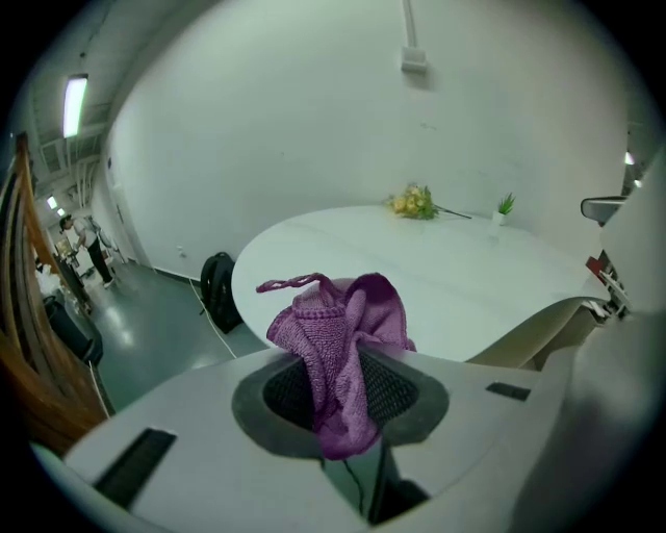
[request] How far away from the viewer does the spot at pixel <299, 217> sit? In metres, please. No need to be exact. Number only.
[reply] 0.47
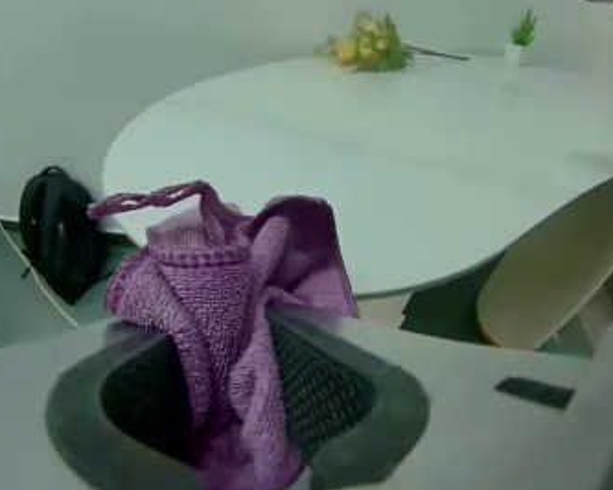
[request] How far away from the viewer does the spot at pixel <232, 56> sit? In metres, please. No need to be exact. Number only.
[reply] 0.55
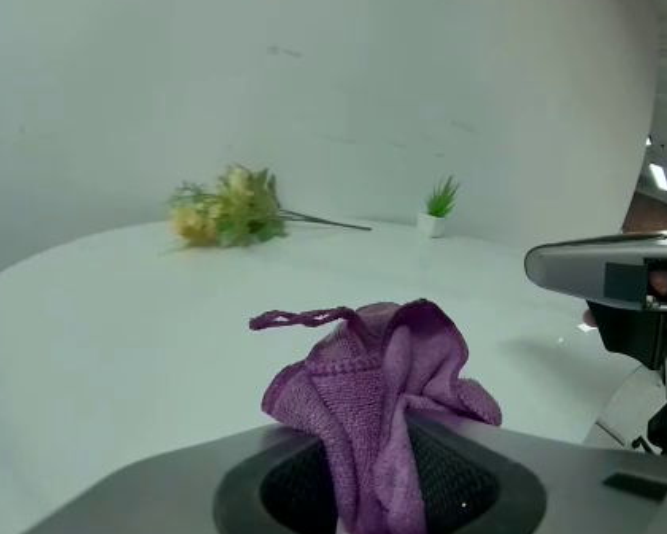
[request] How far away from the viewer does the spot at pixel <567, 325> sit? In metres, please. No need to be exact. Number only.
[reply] 0.22
